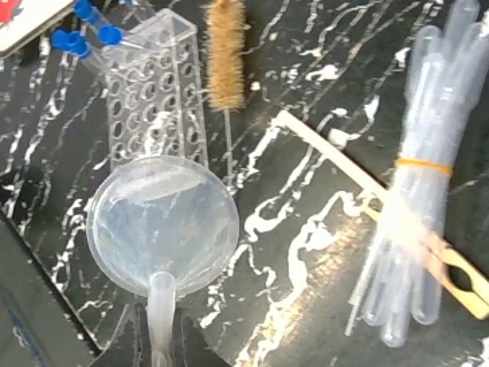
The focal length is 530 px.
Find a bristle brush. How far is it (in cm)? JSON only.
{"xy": [225, 12], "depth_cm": 38.1}
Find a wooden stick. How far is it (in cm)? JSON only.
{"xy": [484, 299], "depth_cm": 26.1}
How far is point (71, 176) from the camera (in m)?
0.514
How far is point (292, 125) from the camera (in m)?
0.345
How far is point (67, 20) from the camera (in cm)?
54.0
